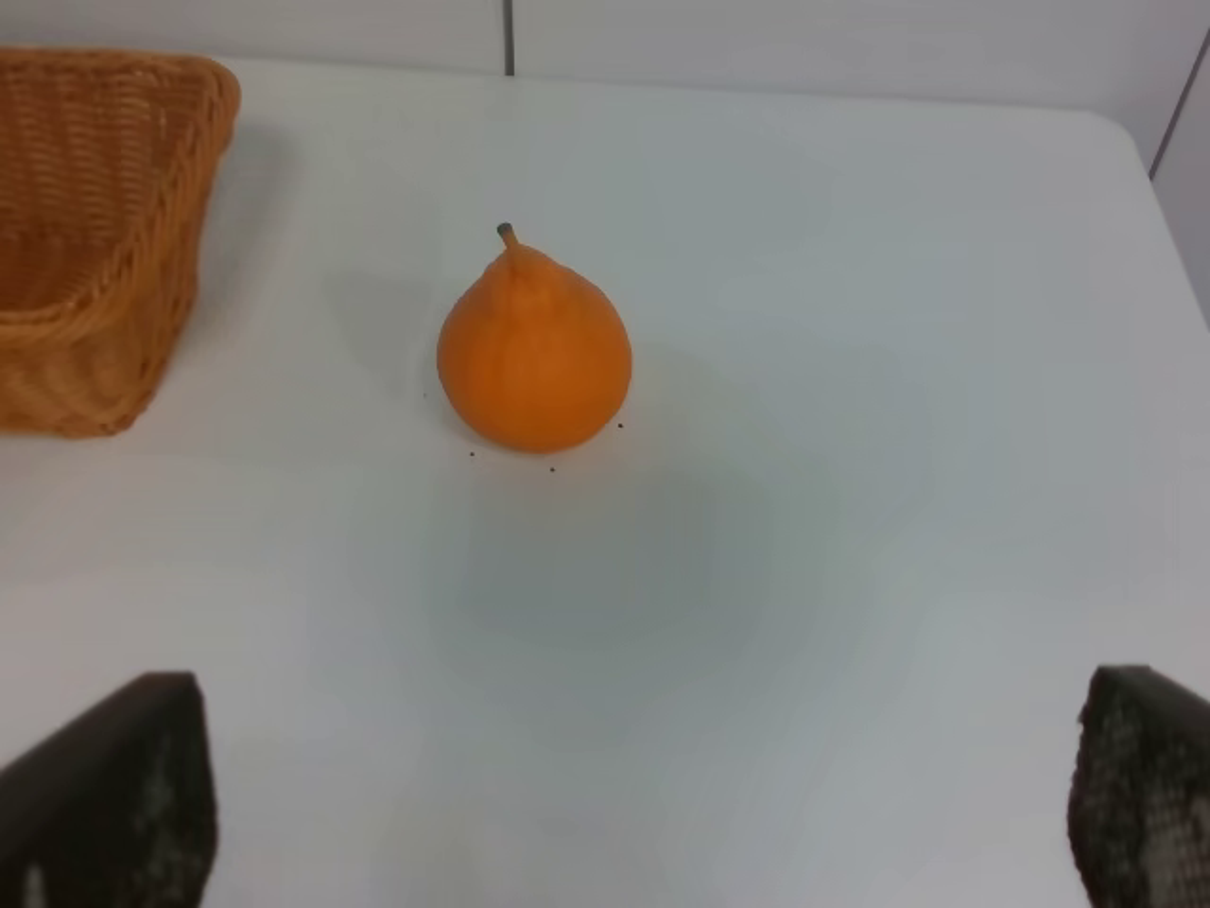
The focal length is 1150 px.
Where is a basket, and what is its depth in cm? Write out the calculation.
Pixel: (116, 137)
Edge pixels: (120, 52), (120, 430)
Apparent size = 430 − 52 = 378 px
Real size ≈ 17.8 cm
Depth = focal length × real size / apparent size = 1150 × 17.8 / 378 = 54.2 cm
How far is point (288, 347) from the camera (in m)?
0.539
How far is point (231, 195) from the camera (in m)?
0.614
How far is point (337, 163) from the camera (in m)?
0.634
